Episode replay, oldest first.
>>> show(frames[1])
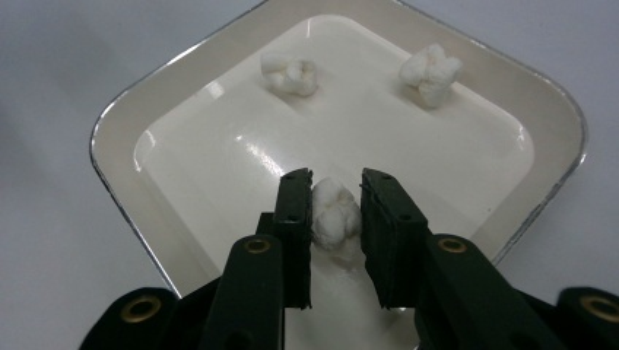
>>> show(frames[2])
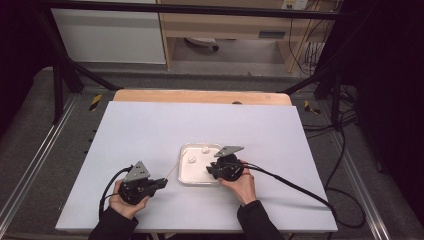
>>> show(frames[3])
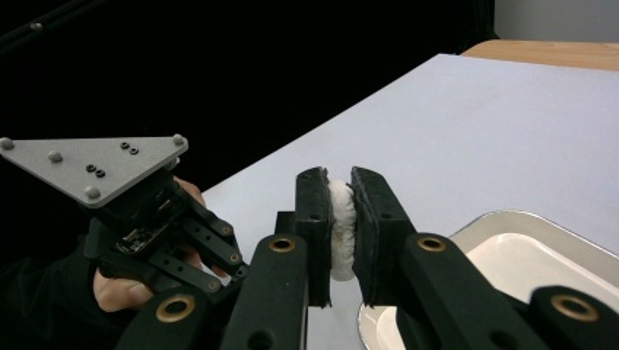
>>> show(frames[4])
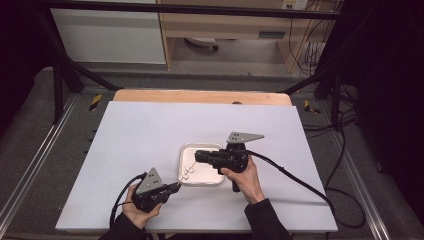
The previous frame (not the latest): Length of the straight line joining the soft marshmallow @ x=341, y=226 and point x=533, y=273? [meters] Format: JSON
{"estimate_m": 0.182}
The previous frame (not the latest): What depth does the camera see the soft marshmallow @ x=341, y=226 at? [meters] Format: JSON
{"estimate_m": 0.097}
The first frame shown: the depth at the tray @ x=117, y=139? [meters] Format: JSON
{"estimate_m": 0.138}
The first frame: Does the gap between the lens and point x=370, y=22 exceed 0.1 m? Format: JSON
{"estimate": true}
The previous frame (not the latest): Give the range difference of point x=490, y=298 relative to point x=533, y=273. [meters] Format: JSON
{"estimate_m": -0.150}
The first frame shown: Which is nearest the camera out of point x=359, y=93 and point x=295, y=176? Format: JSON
{"estimate": "point x=295, y=176"}
